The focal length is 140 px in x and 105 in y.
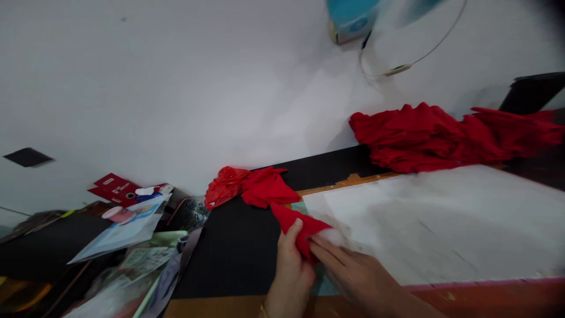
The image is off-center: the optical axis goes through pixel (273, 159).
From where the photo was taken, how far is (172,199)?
2.940ft

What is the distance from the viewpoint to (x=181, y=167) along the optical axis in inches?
75.94

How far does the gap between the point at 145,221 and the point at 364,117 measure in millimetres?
1067

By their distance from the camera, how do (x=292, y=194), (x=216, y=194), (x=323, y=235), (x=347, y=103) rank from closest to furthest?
1. (x=323, y=235)
2. (x=292, y=194)
3. (x=347, y=103)
4. (x=216, y=194)

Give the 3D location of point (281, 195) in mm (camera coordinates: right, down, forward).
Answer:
(27, 158, 453)

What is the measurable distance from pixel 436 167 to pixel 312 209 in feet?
1.310

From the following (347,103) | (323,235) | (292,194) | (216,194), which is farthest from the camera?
(216,194)

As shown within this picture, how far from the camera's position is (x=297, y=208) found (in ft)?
1.439

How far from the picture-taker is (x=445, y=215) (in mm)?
301

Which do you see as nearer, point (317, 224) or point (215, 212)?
point (317, 224)

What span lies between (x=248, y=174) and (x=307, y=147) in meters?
0.321

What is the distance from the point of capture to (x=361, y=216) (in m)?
0.361

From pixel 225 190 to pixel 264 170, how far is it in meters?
0.209

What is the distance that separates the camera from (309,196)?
466 millimetres

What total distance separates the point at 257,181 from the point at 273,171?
0.088m

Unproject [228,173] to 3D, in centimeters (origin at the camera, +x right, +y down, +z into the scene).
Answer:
(-21.3, 9.2, 66.8)

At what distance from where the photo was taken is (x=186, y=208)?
0.844 metres

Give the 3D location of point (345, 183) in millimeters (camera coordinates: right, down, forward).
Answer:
(249, 113, 475)

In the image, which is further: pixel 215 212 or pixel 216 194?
pixel 216 194

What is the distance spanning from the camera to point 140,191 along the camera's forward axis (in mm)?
743

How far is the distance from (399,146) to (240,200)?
1.920 ft

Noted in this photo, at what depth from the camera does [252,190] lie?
50.0 centimetres
